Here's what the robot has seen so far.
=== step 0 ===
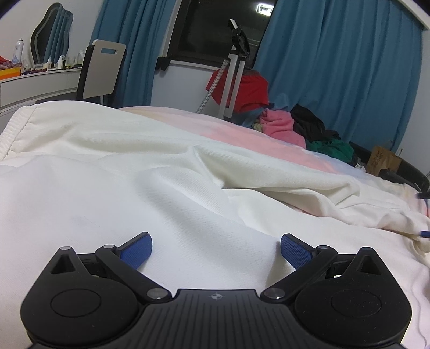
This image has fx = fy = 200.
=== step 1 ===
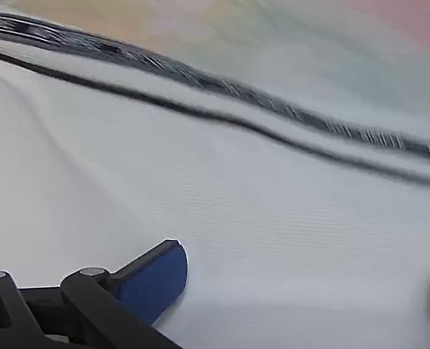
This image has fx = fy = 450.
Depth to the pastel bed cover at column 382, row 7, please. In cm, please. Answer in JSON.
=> {"answer_cm": 42.6}
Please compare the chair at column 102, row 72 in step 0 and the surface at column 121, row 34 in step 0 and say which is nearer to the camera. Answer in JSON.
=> {"answer": "chair at column 102, row 72 in step 0"}
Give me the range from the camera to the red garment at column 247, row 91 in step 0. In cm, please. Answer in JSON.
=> {"answer_cm": 115.3}
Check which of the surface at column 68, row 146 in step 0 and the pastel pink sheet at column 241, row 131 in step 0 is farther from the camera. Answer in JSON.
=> {"answer": "pastel pink sheet at column 241, row 131 in step 0"}
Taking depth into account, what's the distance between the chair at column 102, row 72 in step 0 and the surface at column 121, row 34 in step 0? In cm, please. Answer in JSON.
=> {"answer_cm": 70.9}
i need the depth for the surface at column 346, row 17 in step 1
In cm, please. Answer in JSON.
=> {"answer_cm": 40.7}
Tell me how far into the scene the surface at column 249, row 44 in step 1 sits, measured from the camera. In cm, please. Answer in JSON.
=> {"answer_cm": 36.5}
